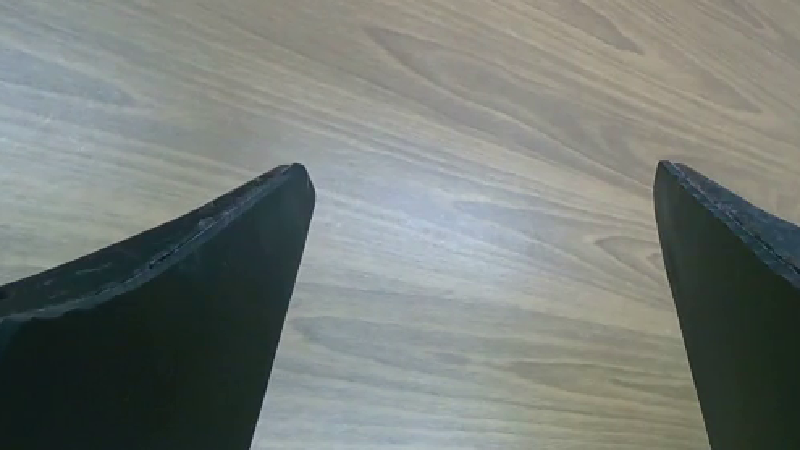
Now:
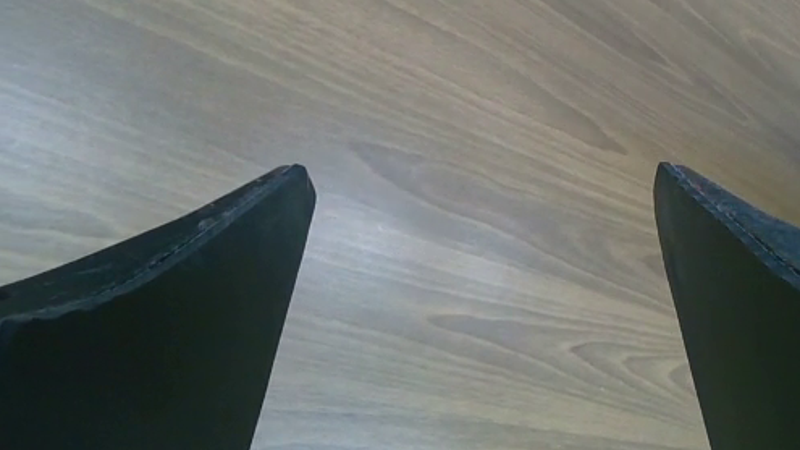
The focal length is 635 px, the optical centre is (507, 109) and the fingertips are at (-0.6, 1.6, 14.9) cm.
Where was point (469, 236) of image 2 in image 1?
[489, 126]
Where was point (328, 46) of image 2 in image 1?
out of view
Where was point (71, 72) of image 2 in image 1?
out of view
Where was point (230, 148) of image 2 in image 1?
[246, 26]
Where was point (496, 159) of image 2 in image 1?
[513, 51]
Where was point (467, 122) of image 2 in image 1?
[482, 13]
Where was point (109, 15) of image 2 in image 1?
out of view
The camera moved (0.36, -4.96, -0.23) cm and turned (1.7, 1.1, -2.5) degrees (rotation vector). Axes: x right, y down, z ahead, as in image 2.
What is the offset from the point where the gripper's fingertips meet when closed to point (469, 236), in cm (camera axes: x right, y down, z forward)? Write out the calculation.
Same point in image 1: (489, 126)
Lens distortion: small
Without the rotation = (489, 126) rotated by (-1.7, -1.1, 2.5) degrees = (476, 144)
Disparity in y = 144 - 236 = -92 px
Pixels from centre = 144 - 109 = 35 px
Depth = (focal length * move down - pixels from centre * move ahead) / disparity = (635 * (-4.96) - 35 * (-0.23)) / (-92) = (-3149.6 - (-8.05)) / (-92) = -3141.55 / (-92) = 34.1 cm
Right of the camera = (x - centre x) * depth / focal length = (469 - 507) * 34.1 / 635 = -2.0 cm
Down from the camera = (y - centre y) * depth / focal length = (236 - 109) * 34.1 / 635 = 6.8 cm
Offset = (right, down, depth) - fingertips = (-2.0, 6.8, 34.1) - (-0.6, 1.6, 14.9) = (-1.4, 5.2, 19.2) cm
Would closing now pinch that exact spot? no
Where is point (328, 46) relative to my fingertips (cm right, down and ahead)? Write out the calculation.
Same point in image 1: out of view, so can't triangulate
Estimated depth ~ 30.7 cm
Right of the camera = (x - centre x) * depth / focal length = (328 - 507) * 30.7 / 635 = -8.7 cm
Down from the camera = (y - centre y) * depth / focal length = (46 - 109) * 30.7 / 635 = -3.0 cm
Offset = (right, down, depth) - fingertips = (-8.7, -3.0, 30.7) - (-0.6, 1.6, 14.9) = (-8.1, -4.6, 15.8) cm
Would closing now pinch that exact spot? no
